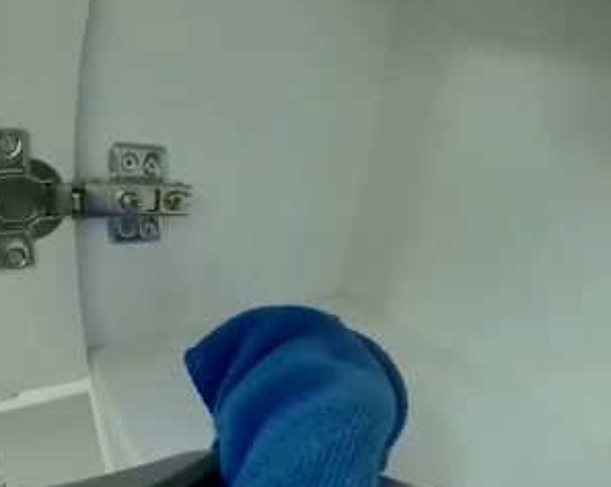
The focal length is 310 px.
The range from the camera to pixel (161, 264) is 16.8 cm.
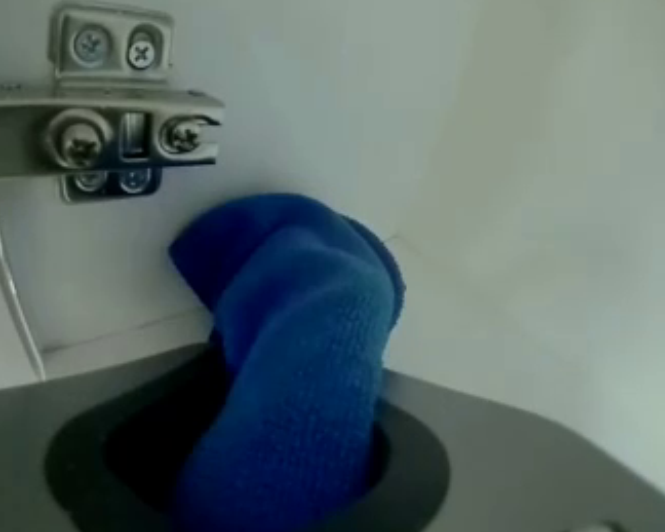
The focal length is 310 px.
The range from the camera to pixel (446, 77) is 16.6 cm.
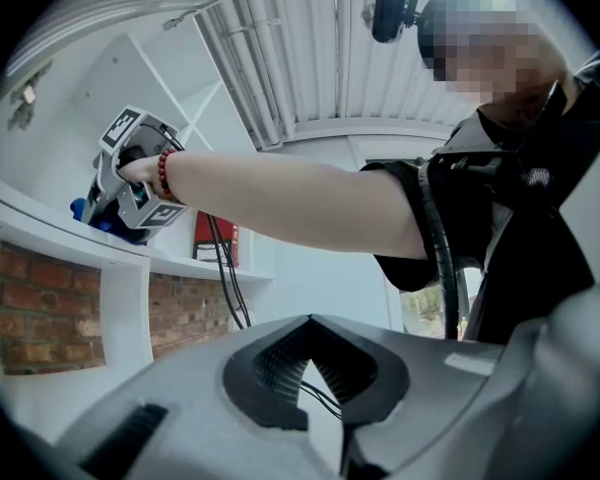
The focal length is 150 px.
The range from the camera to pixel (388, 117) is 142.9 cm.
